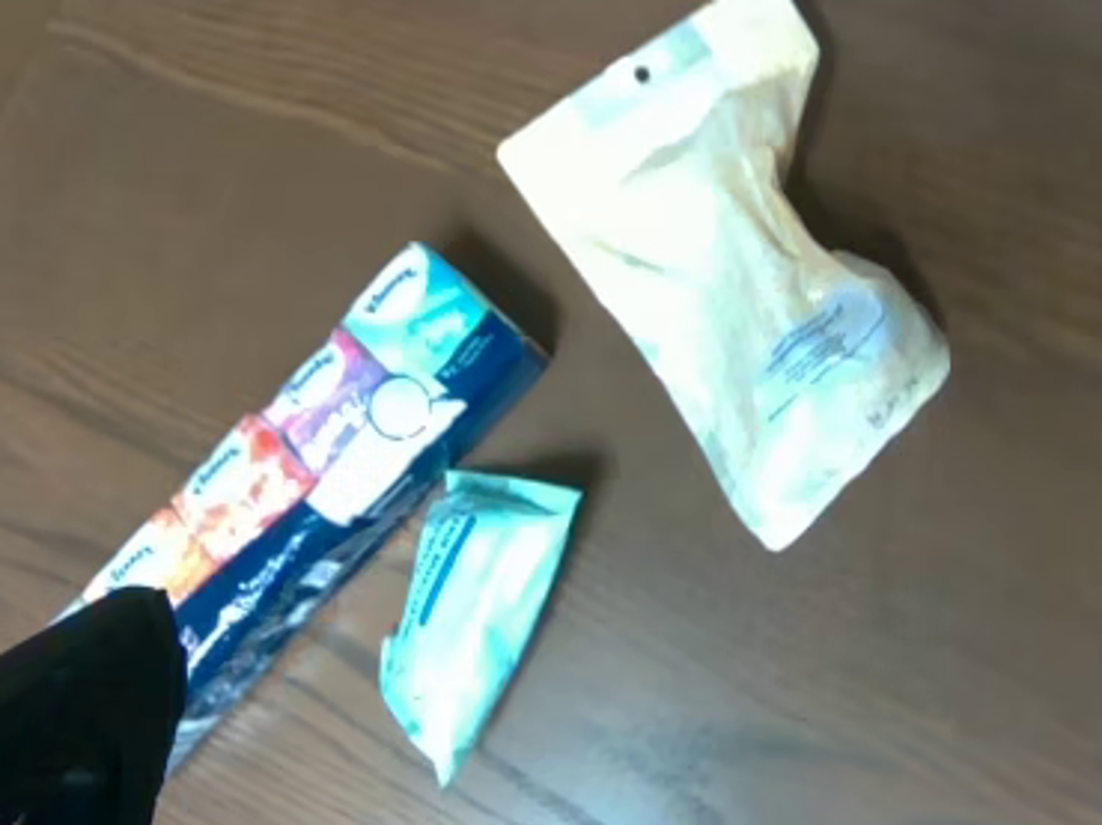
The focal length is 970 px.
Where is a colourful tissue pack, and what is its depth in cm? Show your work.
Position in the image: (335, 460)
Endpoints: (228, 435), (362, 561)
Size in pixels = √((362 - 228)² + (561 - 435)²) = 184 px
Actual size ≈ 8.2 cm
Distance = focal length · actual size / size in pixels = 970 · 8.2 / 184 = 43.2 cm
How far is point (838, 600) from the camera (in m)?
0.412
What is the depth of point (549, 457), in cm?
45.3
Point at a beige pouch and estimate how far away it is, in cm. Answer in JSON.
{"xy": [790, 343], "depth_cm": 39.9}
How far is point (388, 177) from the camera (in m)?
0.513
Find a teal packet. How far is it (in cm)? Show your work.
Position in the image: (498, 519)
Endpoints: (420, 752), (514, 478)
Size in pixels = √((514 - 420)² + (752 - 478)²) = 290 px
Actual size ≈ 11.7 cm
Distance = focal length · actual size / size in pixels = 970 · 11.7 / 290 = 39.1 cm
